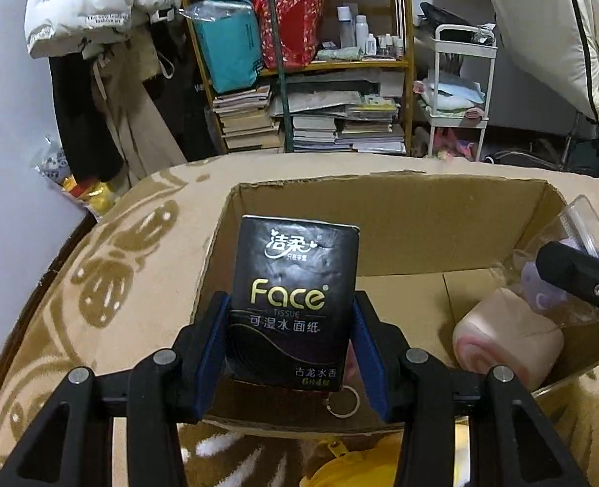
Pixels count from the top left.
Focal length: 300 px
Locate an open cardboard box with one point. 391,220
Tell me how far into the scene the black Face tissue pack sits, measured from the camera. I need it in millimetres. 106 mm.
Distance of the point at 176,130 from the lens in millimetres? 965 mm.
